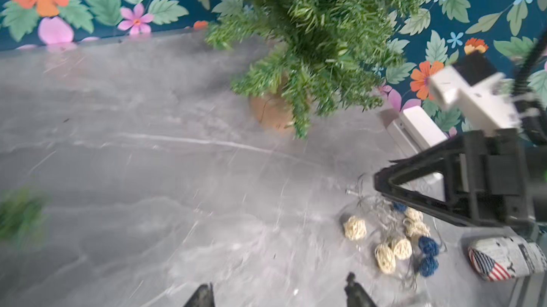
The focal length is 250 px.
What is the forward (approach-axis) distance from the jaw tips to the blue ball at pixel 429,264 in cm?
Roughly 20.9 centimetres
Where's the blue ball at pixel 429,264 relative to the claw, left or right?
Right
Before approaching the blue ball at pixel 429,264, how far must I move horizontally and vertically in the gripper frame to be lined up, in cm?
Right by 22.0 centimetres, then down by 22.9 centimetres
